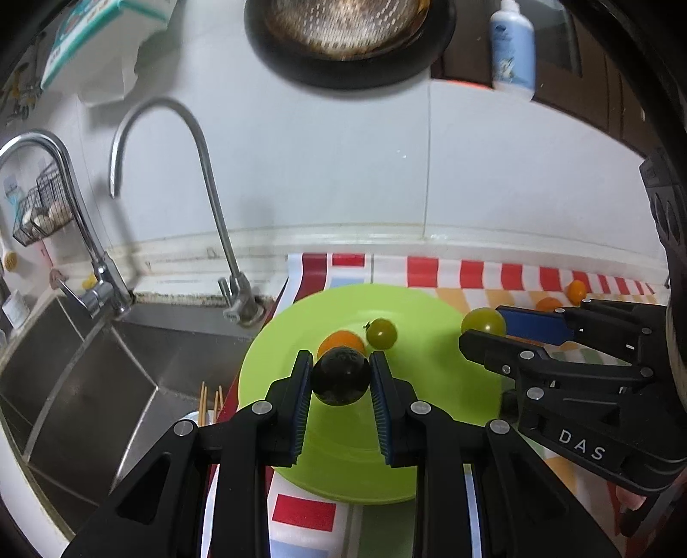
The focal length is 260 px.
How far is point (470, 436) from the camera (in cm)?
6.5
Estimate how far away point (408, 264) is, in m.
0.329
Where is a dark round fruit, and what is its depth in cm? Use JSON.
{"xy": [342, 374], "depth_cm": 10.4}
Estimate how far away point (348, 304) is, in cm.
28.0
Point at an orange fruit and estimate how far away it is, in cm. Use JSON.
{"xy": [342, 338], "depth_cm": 20.7}
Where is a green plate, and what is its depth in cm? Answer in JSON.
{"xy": [339, 464], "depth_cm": 15.2}
